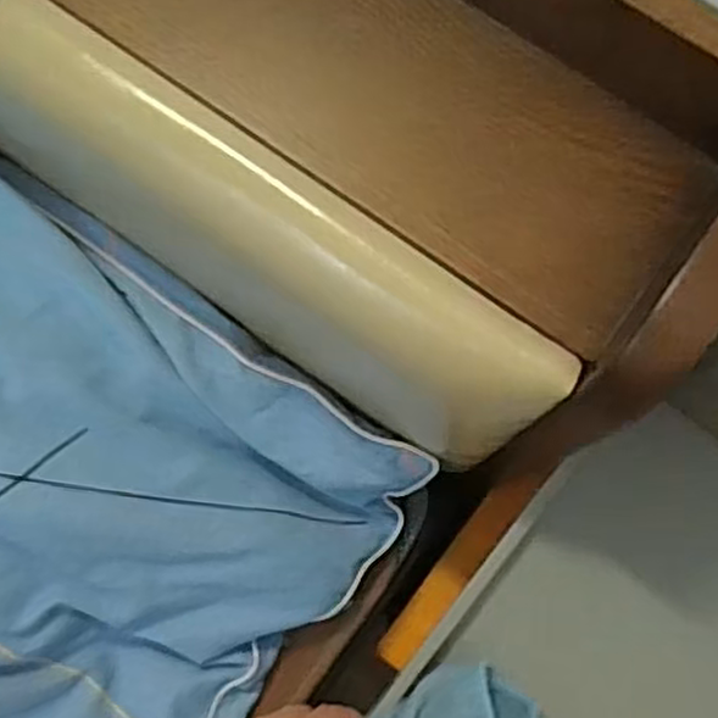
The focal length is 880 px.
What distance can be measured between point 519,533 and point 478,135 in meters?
0.240

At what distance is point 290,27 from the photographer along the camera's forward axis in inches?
16.84

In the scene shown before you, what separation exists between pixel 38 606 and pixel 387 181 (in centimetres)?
38.0

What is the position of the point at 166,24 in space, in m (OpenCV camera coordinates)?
(-0.093, -0.161, 0.431)

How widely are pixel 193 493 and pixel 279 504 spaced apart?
6.4 centimetres

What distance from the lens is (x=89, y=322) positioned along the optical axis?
0.581 m

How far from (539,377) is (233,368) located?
266 mm

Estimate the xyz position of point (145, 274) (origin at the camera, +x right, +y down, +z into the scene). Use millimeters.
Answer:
(-146, -57, 601)

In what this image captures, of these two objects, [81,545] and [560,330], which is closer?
[560,330]

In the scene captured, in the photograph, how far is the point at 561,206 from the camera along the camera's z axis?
0.408m

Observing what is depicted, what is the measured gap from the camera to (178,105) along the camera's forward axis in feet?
1.398

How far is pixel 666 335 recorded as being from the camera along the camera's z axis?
34.5 cm

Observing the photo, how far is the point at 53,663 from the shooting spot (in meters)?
0.612

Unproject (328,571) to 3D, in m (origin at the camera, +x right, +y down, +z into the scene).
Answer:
(-0.023, 0.156, 0.638)

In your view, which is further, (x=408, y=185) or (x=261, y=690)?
(x=261, y=690)

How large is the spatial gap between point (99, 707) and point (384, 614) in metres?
0.246

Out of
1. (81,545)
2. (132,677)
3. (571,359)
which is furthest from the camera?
(132,677)

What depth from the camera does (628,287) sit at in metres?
0.399

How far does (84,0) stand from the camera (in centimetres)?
43.5

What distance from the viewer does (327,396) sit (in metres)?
0.600

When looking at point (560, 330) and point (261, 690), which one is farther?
point (261, 690)

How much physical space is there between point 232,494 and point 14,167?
276 mm

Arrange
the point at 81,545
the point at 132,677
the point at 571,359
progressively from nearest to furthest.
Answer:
the point at 571,359, the point at 81,545, the point at 132,677
